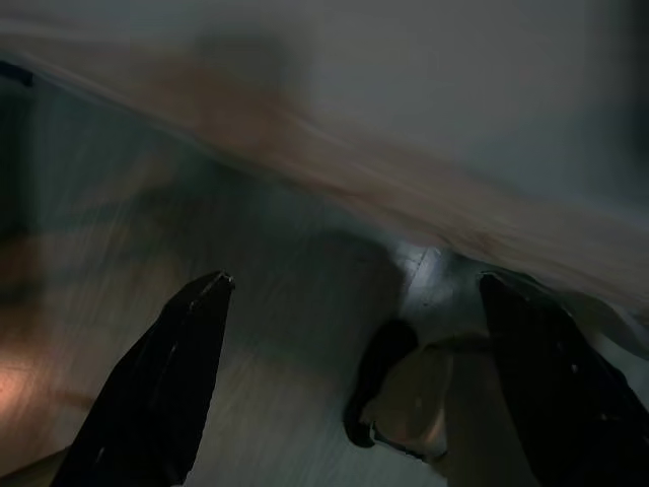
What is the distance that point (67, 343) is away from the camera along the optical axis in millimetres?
608

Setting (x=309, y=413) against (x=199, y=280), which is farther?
(x=309, y=413)

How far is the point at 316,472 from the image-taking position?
0.61 metres

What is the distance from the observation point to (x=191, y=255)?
60.1 cm

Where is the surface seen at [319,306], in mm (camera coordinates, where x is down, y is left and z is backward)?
(92, 12, -592)

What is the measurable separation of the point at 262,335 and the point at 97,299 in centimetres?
24.9

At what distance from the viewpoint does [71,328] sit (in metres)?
0.61

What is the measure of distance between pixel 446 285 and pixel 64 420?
1.969 ft

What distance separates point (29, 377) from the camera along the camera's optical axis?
61.0 cm

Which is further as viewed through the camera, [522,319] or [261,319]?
[261,319]

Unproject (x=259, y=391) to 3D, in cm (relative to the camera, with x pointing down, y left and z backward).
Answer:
(21.7, 10.1, -60.3)

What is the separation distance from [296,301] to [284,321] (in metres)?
0.03

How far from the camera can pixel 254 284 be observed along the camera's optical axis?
1.951 ft

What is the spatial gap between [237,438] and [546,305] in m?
0.62

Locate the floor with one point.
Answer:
(275, 344)

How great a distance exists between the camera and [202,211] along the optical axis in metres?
0.60

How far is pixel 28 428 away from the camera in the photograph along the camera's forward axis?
62.0 centimetres

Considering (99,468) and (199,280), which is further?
(199,280)
